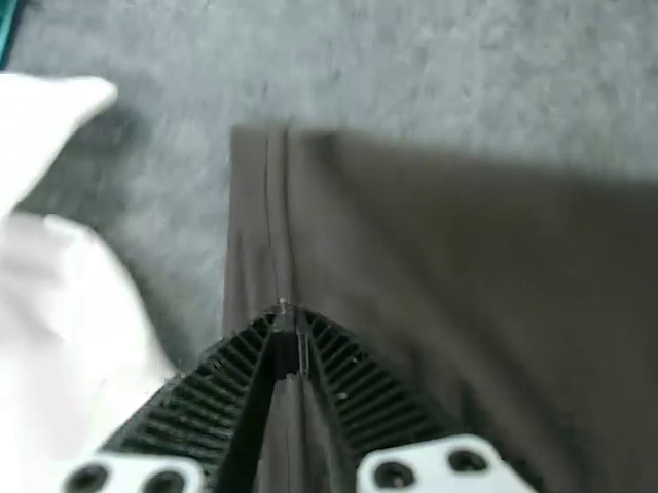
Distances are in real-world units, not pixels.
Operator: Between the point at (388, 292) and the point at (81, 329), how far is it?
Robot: The distance is about 0.11 meters.
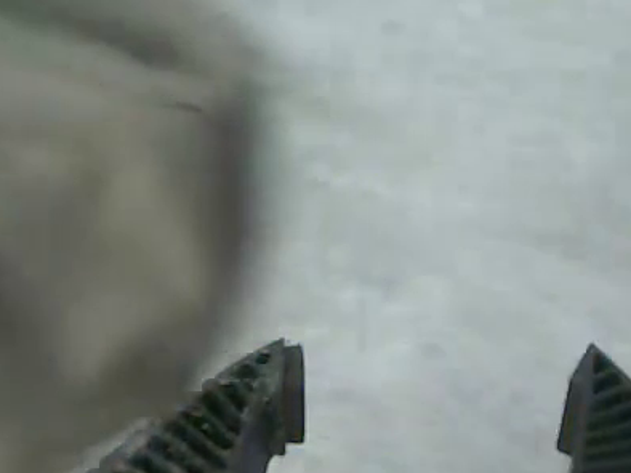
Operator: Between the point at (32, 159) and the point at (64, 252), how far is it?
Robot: The distance is about 0.03 meters.
